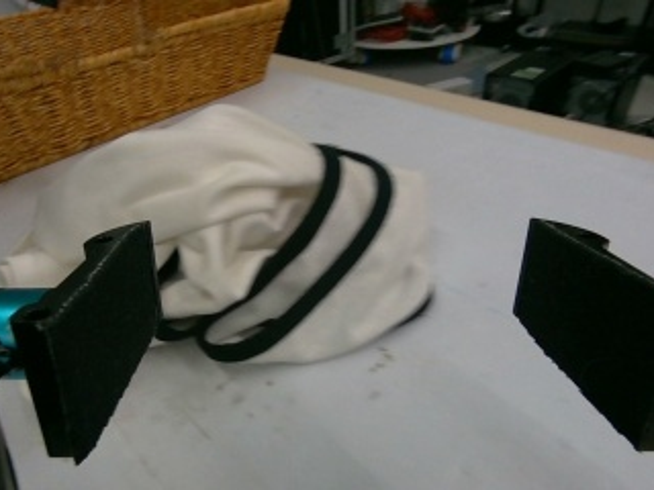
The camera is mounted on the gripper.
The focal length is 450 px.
> What distance is the spot at <207, 154> from the camera at?
Around 184 millimetres.
> distance camera the spot at <303, 119>
Around 421 millimetres.
> Would you say the spot at <156, 62> lies more than 300 millimetres from where the camera is?
Yes.
> Is the spot at <430, 292> at a shallower depth than the spot at <575, 88>?
Yes.
> Report the depth value at the spot at <356, 246>.
Around 205 millimetres.
> Is the spot at <419, 54> out past 1500 millimetres from the camera?
Yes.
